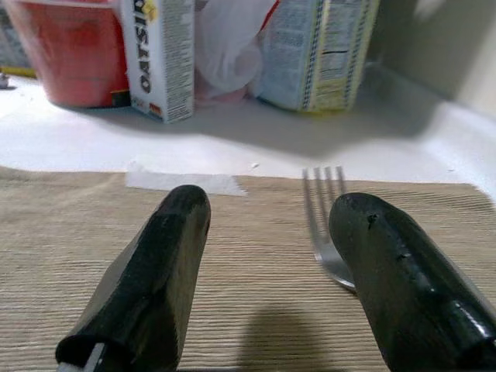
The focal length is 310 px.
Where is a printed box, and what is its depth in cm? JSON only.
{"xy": [318, 50], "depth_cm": 26.3}
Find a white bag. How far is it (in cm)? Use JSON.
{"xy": [233, 46], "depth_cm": 25.7}
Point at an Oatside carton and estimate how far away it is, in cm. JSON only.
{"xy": [159, 54], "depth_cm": 22.5}
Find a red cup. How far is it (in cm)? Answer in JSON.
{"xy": [74, 50], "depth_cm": 24.4}
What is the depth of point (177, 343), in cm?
6.8
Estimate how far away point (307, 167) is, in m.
0.210
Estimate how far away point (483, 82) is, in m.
0.224
